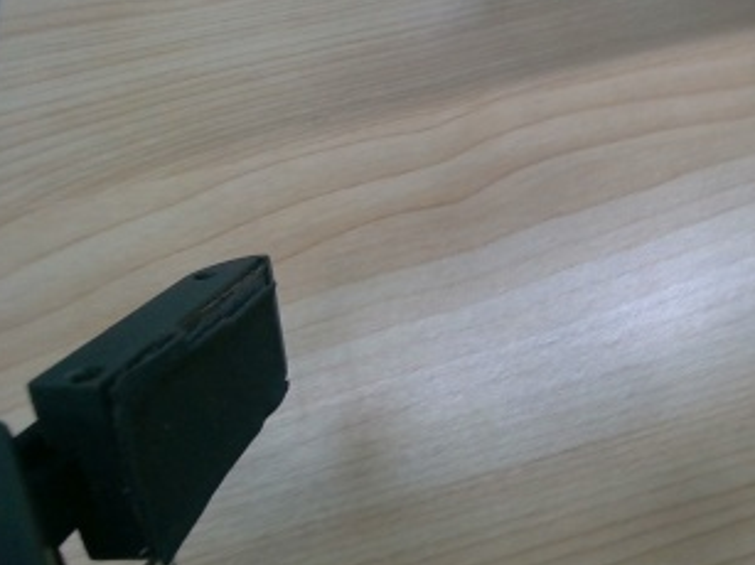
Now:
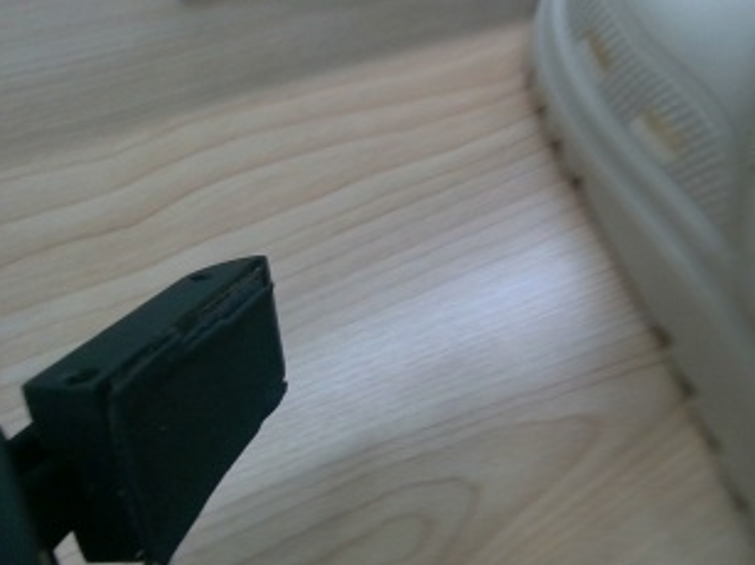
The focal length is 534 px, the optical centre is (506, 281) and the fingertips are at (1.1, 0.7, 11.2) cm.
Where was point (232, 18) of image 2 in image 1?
out of view
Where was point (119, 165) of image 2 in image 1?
[439, 138]
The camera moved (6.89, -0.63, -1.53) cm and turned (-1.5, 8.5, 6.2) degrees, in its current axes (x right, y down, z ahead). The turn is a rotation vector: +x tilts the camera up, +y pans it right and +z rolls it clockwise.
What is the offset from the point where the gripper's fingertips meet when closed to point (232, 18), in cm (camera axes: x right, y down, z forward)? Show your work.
Same point in image 1: out of view, so can't triangulate
Depth by eye: about 19.6 cm
Right of the camera: about -10.2 cm
Down from the camera: about -9.8 cm
Offset = (right, down, depth) - fingertips = (-10.2, -9.8, 19.6) - (1.1, 0.7, 11.2) = (-11.3, -10.5, 8.4) cm
Between the fingers? no
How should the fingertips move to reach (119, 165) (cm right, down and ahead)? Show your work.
Same point in image 1: (439, 138)
Lens distortion: small
With the camera's turn undone = (439, 138) rotated by (1.5, -8.5, -6.2) degrees = (339, 131)
Parallax in x = 339 - 119 = 220 px
Pixels from centre = 339 - 506 = -167 px
Depth = (focal length * move right - pixels from centre * move ahead) / parallax = (534 * 6.89 - (-167) * (-1.53)) / 220 = (3679.26 - 255.51) / 220 = 3423.75 / 220 = 15.6 cm
Right of the camera: about -11.5 cm
Down from the camera: about -3.4 cm
Offset = (right, down, depth) - fingertips = (-11.5, -3.4, 15.6) - (1.1, 0.7, 11.2) = (-12.6, -4.1, 4.4) cm
Between the fingers? no
